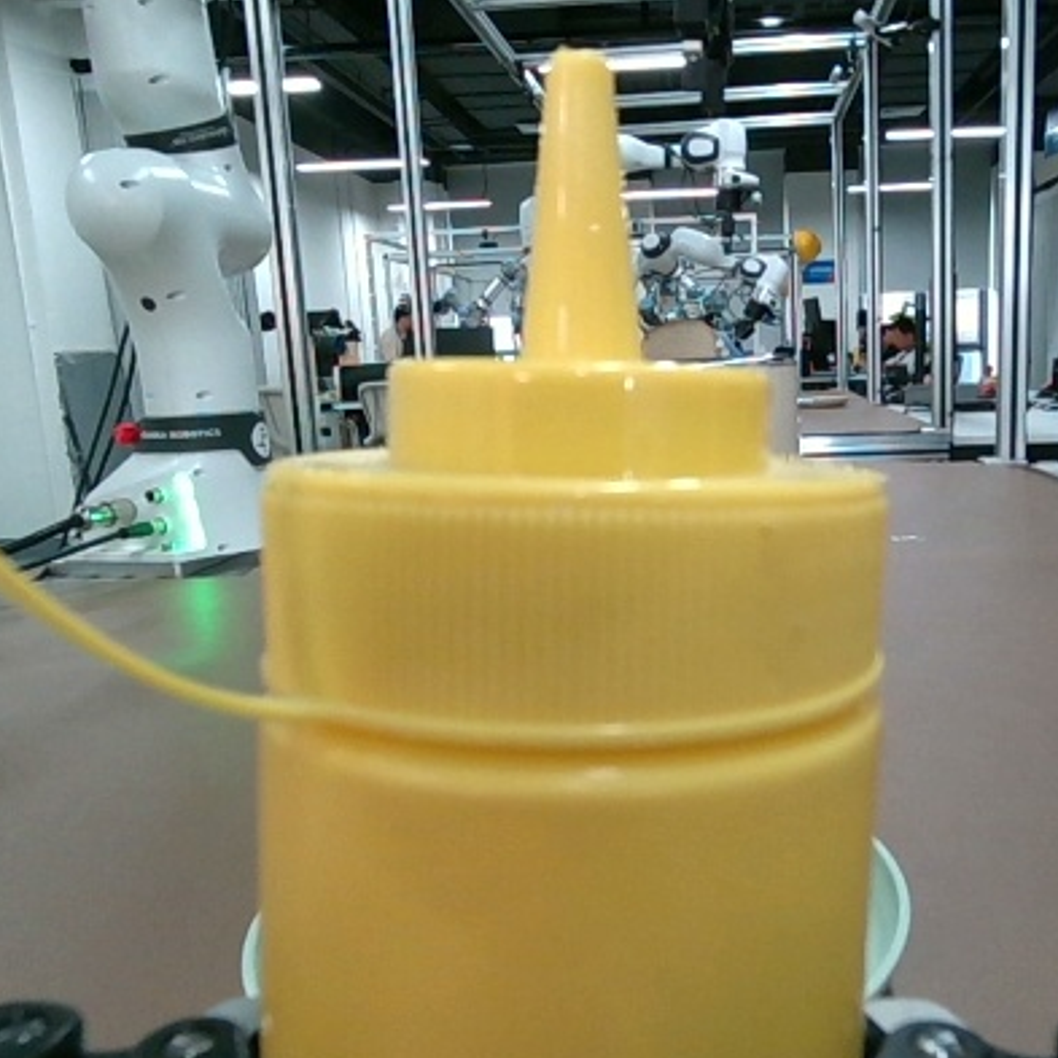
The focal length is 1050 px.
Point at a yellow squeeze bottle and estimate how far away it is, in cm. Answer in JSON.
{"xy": [566, 892], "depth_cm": 8.3}
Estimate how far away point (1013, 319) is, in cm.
168.7
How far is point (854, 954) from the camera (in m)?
0.101
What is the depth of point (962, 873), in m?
0.379
